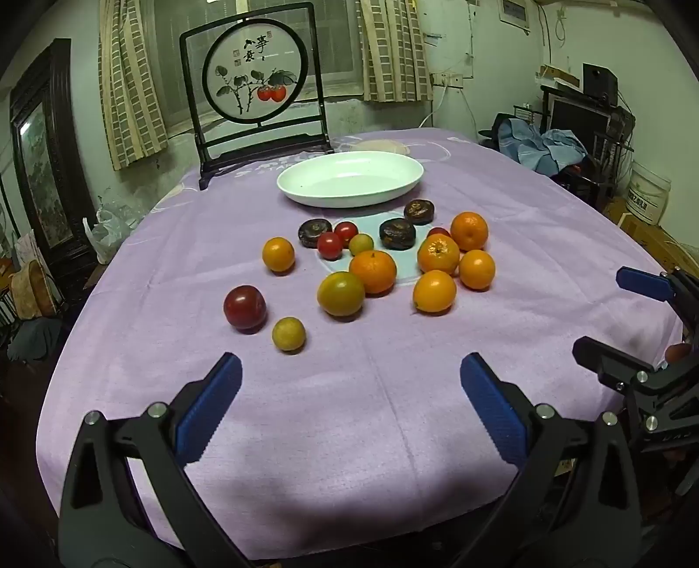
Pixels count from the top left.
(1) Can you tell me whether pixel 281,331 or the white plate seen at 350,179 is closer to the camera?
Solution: pixel 281,331
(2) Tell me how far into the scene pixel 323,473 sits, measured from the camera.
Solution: 124 millimetres
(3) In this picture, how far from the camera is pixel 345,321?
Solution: 226 millimetres
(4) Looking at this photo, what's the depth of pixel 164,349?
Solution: 207 millimetres
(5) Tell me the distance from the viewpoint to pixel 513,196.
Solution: 382 millimetres
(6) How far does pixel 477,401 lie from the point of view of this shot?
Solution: 89 millimetres
